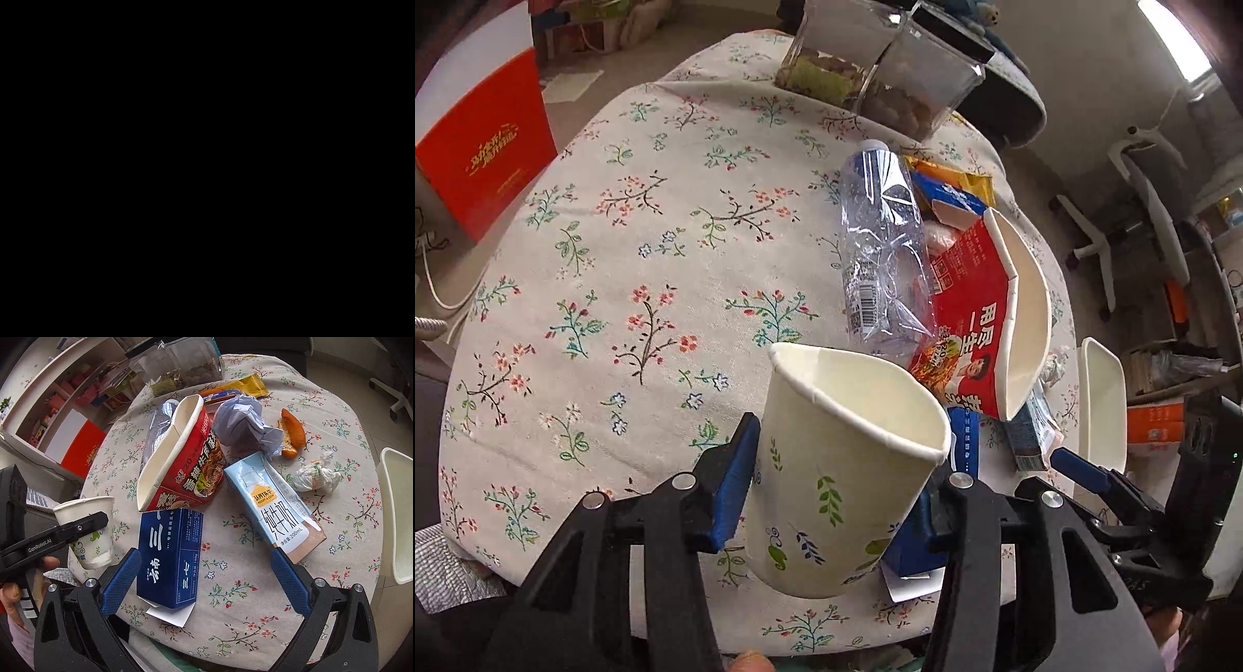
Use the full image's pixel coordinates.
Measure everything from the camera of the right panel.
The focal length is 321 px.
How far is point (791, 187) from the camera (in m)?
0.23
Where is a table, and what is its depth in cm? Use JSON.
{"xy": [622, 258], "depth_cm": 17.4}
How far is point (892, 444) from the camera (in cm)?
6.6
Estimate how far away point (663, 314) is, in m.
0.18
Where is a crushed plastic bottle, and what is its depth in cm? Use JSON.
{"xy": [881, 248], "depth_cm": 19.4}
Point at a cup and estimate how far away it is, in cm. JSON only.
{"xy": [845, 476], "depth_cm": 7.2}
